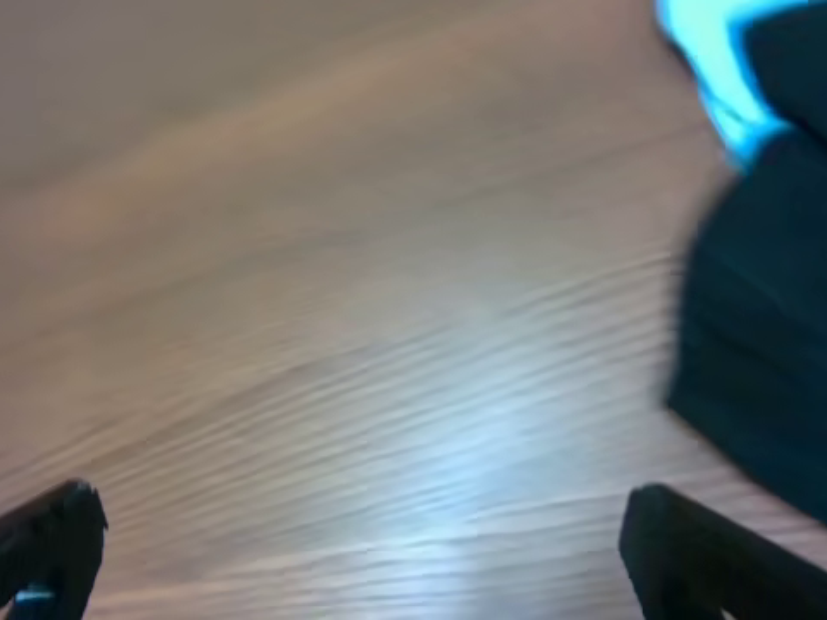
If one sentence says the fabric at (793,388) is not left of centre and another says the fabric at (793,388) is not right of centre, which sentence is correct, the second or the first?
The first

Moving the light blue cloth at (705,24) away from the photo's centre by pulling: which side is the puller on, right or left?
Right

